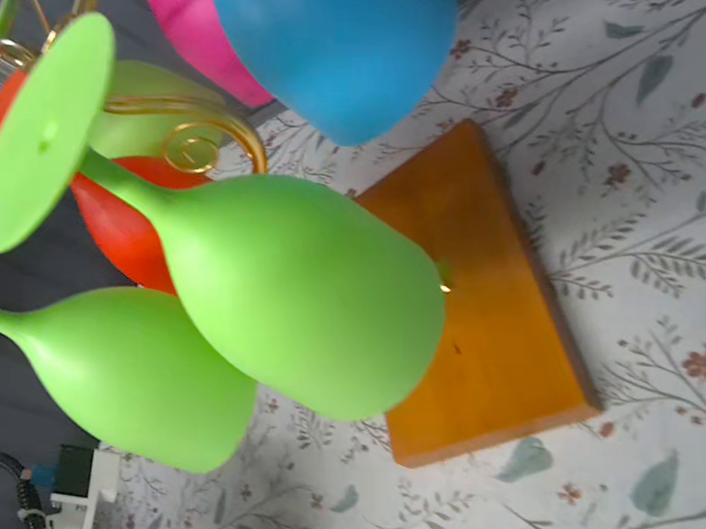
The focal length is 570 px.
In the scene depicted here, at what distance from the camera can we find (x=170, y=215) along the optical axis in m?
0.187

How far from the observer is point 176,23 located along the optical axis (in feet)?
1.046

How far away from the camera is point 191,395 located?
0.239 meters

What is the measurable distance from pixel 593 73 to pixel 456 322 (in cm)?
18.2

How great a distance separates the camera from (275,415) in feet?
1.764

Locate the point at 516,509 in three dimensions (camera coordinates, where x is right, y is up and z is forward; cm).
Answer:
(8.4, -13.1, 38.7)

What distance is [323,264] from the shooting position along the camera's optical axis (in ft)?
0.661

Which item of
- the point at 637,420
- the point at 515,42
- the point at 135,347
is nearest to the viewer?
the point at 135,347

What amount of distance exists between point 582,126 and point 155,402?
343 millimetres

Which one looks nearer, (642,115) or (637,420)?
(637,420)

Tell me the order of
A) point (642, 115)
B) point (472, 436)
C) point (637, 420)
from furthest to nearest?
1. point (642, 115)
2. point (472, 436)
3. point (637, 420)

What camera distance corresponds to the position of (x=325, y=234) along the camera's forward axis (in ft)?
0.670

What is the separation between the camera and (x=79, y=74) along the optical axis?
0.491ft

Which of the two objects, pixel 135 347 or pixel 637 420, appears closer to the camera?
pixel 135 347

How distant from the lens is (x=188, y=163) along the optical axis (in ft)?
1.029

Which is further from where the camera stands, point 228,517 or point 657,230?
point 228,517

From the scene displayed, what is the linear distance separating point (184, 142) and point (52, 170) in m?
0.170

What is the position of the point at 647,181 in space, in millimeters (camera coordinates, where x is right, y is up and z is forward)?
(158, 47, 411)

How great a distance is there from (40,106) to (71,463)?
0.964ft

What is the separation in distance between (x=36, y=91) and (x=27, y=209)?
0.160 ft

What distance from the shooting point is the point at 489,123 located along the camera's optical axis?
0.501 m

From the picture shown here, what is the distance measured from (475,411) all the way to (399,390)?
17.5 centimetres

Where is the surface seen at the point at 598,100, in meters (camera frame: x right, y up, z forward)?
(0.148, 0.102, 0.449)
